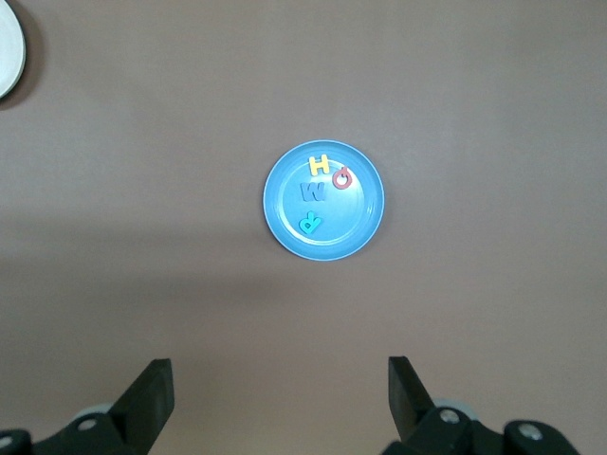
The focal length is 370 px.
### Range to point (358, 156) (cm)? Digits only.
59.8

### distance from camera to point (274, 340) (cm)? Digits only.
65.2

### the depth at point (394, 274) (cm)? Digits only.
63.5

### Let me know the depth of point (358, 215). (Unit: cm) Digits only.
61.9

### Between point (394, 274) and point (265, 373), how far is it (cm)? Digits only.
29.1

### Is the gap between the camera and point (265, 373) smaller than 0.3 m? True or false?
false

